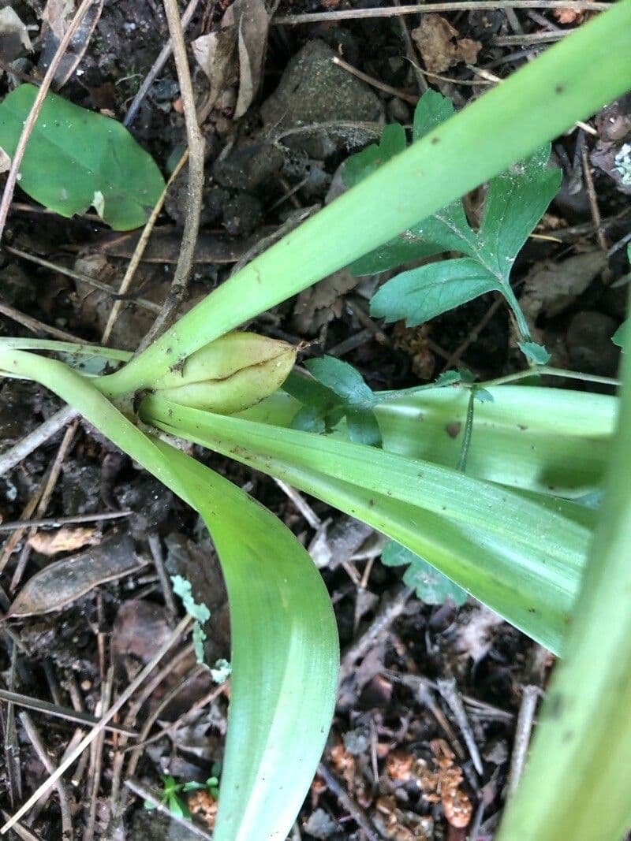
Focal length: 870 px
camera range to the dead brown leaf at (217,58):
0.20 meters
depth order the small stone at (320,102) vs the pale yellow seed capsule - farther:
The small stone
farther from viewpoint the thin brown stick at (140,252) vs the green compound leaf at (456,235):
The thin brown stick
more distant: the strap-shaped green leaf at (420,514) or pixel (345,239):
The strap-shaped green leaf at (420,514)
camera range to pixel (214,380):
0.17 meters
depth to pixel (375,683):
0.22 meters
